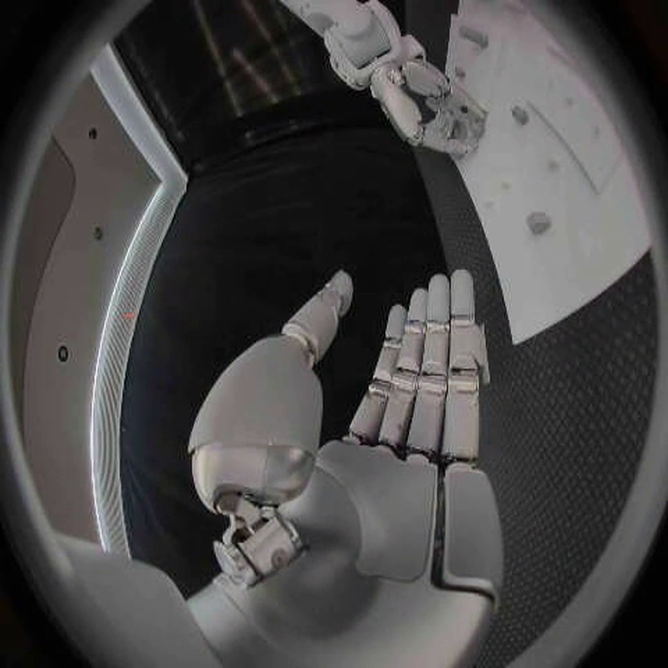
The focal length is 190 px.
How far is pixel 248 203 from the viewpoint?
0.896 m

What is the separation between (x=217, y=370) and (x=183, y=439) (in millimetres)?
298

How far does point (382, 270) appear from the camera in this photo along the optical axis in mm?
695

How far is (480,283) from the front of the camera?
253 mm

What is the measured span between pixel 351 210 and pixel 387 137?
2.129 ft

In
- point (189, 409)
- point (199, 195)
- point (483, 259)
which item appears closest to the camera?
point (483, 259)

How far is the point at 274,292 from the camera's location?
715 mm

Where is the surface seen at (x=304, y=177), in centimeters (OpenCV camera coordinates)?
(-17.7, -67.8, 90.1)

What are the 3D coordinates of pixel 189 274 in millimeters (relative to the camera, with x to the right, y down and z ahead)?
(-772, -242, 808)

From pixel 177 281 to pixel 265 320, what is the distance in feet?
2.097

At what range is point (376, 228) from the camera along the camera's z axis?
0.752 meters

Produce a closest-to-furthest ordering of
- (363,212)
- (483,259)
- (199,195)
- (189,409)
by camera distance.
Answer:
1. (483,259)
2. (189,409)
3. (363,212)
4. (199,195)

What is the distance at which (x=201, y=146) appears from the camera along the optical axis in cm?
90.7

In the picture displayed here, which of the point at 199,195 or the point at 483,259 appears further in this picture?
the point at 199,195

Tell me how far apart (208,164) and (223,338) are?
1242 millimetres

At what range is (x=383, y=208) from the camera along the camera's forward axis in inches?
30.81

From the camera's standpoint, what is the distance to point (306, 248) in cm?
75.8

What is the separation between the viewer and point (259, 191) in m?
0.916

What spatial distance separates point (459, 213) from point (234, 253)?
35.09 inches

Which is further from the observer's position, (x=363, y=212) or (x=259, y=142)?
(x=259, y=142)

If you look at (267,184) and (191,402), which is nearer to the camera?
(191,402)

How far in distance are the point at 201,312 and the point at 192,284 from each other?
170 mm

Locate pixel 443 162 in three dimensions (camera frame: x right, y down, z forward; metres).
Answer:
(0.230, -0.294, 0.309)
